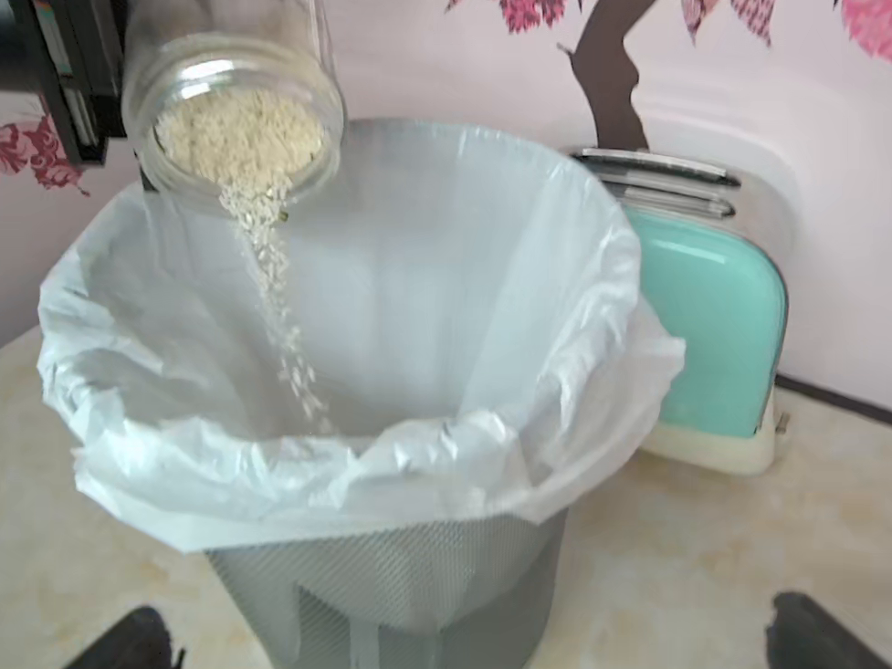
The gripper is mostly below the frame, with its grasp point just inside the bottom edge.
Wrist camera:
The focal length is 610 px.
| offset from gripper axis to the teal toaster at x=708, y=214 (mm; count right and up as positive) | [+178, -75] |
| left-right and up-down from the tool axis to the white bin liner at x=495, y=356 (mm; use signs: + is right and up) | [+13, -123] |
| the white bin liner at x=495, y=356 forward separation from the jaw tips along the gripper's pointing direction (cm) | 27.0 |
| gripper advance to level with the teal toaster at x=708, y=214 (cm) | 38.2 |
